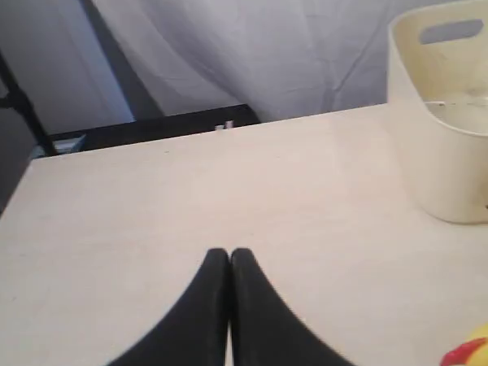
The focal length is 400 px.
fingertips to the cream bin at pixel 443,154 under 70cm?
yes
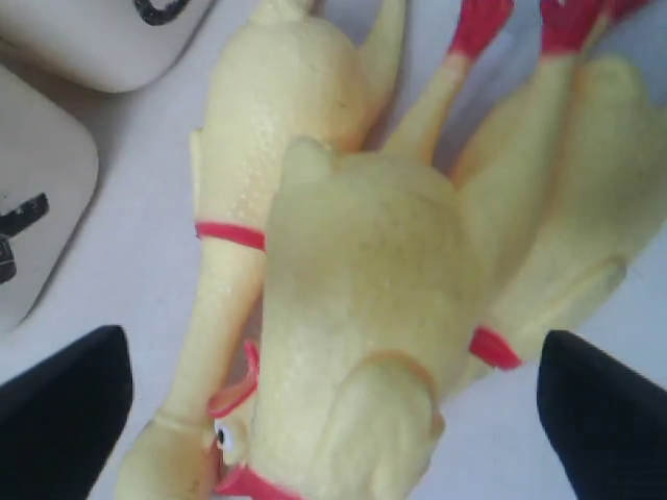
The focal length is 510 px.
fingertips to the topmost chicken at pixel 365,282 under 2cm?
no
